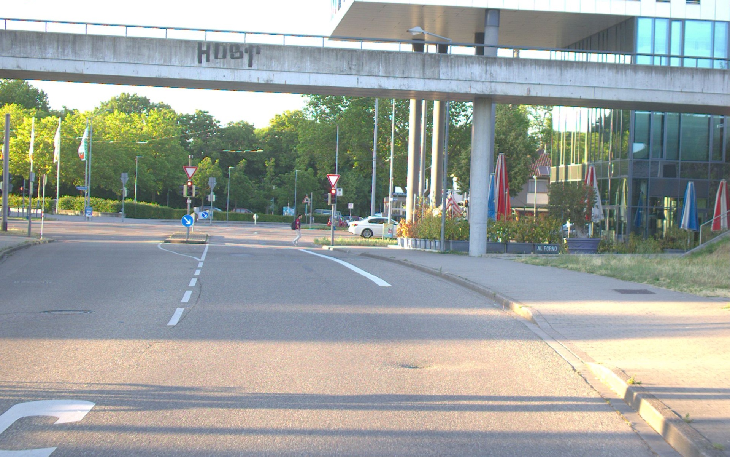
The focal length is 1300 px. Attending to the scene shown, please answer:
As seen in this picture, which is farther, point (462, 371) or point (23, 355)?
point (23, 355)

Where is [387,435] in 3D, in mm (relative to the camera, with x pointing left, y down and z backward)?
(-170, 1431, -8883)

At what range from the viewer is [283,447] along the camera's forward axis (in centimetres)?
835

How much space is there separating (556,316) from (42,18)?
29.0 metres

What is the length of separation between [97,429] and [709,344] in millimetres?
8192

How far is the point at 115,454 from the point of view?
807 cm

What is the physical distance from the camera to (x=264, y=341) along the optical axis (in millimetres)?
14961

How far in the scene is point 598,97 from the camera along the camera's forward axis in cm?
4446

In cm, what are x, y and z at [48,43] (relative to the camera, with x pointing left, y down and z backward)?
(1027, -583, -4254)

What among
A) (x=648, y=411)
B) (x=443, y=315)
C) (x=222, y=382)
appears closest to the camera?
(x=648, y=411)

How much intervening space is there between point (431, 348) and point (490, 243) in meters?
31.4

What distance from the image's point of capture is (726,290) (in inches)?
921

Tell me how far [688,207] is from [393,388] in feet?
156

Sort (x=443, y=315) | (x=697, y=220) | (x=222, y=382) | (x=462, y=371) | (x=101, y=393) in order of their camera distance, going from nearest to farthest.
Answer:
(x=101, y=393)
(x=222, y=382)
(x=462, y=371)
(x=443, y=315)
(x=697, y=220)

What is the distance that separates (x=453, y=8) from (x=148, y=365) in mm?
45921

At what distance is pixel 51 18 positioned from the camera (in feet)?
140

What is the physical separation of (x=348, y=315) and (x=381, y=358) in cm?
525

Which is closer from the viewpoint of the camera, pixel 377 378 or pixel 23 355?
pixel 377 378

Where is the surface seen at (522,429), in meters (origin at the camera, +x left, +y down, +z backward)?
(-1.13, 1.44, -9.20)

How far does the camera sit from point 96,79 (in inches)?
1789

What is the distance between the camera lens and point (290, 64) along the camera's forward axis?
43.4 metres

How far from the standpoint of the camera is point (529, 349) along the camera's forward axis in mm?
14444

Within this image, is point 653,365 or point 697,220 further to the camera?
point 697,220
